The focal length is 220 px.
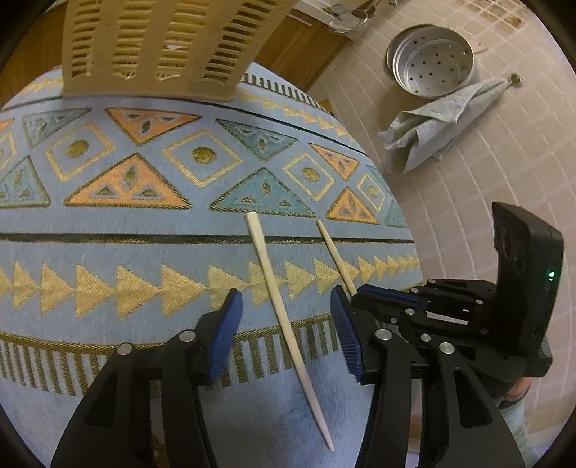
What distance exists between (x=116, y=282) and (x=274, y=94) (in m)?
0.25

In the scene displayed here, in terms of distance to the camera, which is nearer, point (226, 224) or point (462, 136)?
point (226, 224)

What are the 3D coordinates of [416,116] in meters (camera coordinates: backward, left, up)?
(-0.384, -0.294, 0.277)

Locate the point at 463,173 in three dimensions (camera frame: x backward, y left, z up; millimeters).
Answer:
(-365, -397, 148)

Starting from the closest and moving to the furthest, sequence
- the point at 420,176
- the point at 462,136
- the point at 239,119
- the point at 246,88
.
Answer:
the point at 239,119 → the point at 246,88 → the point at 462,136 → the point at 420,176

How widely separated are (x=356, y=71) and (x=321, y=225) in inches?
32.92

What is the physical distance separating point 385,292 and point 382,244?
0.287 ft

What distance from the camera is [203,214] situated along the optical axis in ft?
0.44

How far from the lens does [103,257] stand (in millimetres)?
91

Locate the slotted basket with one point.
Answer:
(158, 47)

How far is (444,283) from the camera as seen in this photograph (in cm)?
16.6

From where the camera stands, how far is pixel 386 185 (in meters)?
0.30

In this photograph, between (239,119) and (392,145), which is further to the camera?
(392,145)

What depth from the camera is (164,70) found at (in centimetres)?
12.0

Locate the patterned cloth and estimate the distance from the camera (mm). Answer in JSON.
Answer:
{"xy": [107, 252], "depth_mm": 94}

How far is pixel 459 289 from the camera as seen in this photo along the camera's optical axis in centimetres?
14.9

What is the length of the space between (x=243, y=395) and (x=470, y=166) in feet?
1.83

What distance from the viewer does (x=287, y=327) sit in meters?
0.14

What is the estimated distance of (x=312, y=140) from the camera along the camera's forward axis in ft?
0.76

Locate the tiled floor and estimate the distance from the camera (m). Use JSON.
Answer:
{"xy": [468, 172], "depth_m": 0.355}
